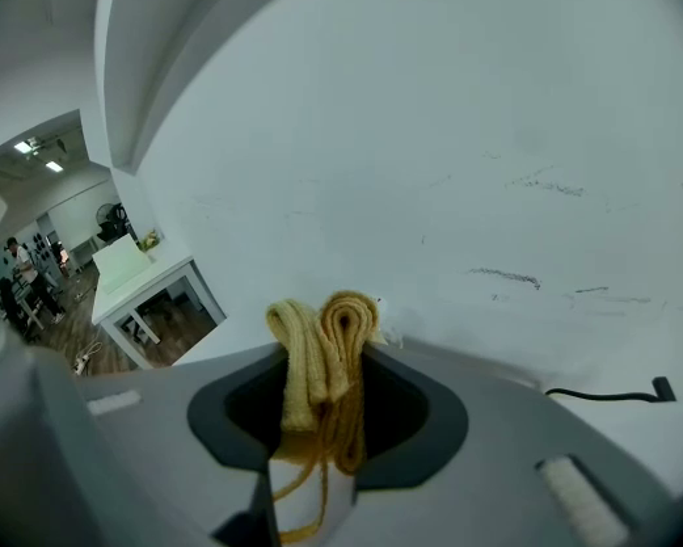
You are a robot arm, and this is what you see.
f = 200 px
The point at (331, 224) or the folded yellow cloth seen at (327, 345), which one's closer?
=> The folded yellow cloth seen at (327, 345)
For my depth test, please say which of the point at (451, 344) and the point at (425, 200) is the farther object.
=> The point at (451, 344)
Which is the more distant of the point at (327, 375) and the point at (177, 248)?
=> The point at (177, 248)
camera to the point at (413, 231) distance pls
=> Around 21.6 centimetres
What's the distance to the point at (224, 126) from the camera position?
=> Around 27.5 centimetres
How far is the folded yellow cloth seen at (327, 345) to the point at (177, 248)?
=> Around 138.2 centimetres
